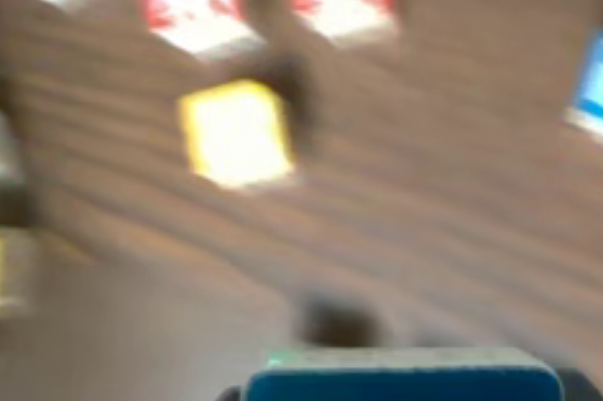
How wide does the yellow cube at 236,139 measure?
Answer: roughly 0.035 m
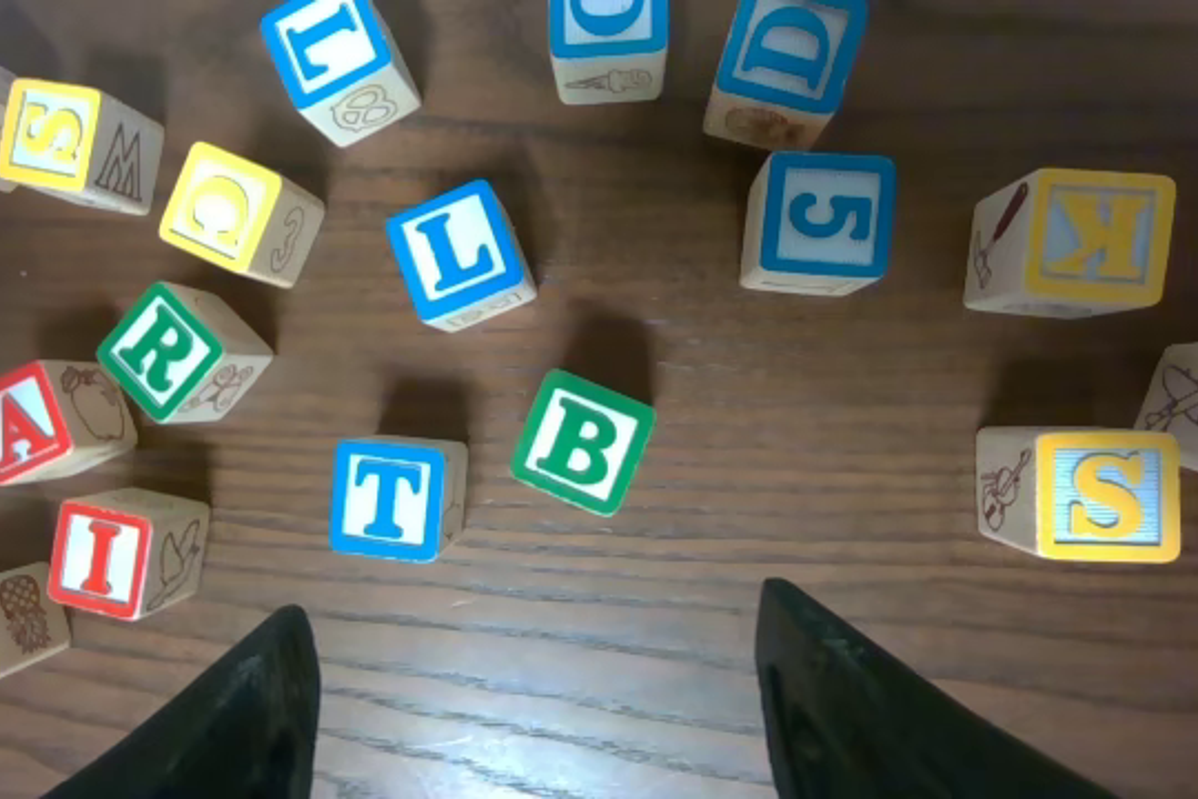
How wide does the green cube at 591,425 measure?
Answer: roughly 0.029 m
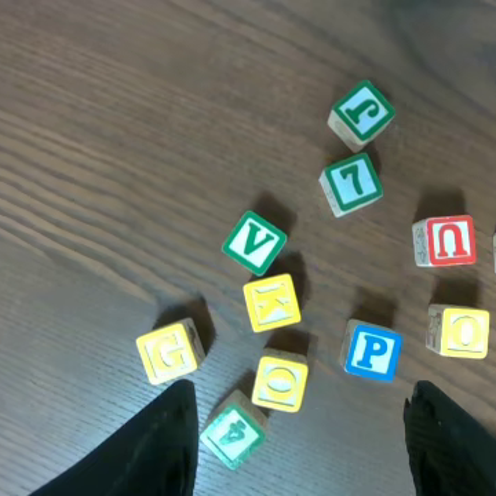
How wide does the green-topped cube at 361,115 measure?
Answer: roughly 0.036 m
